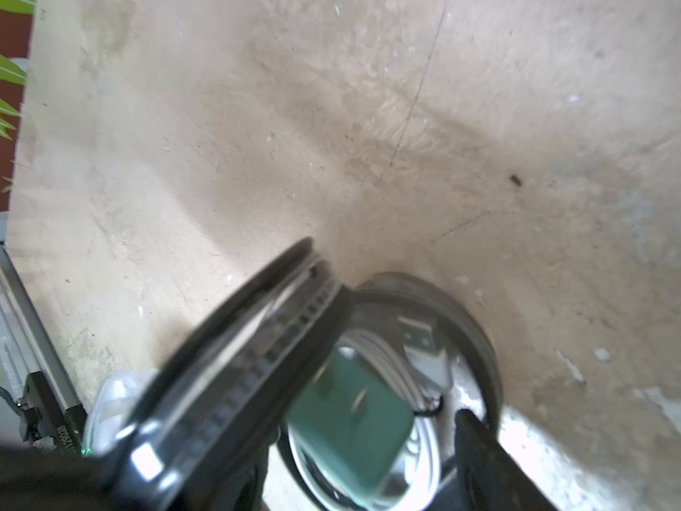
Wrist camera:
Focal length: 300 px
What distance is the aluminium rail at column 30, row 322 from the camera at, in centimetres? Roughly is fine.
36 centimetres

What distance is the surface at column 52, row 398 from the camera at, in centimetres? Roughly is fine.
33 centimetres

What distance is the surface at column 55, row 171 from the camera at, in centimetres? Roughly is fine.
31 centimetres

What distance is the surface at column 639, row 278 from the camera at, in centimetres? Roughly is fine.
8 centimetres

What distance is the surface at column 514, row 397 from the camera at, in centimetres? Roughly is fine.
10 centimetres

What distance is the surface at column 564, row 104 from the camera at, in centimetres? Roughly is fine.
9 centimetres

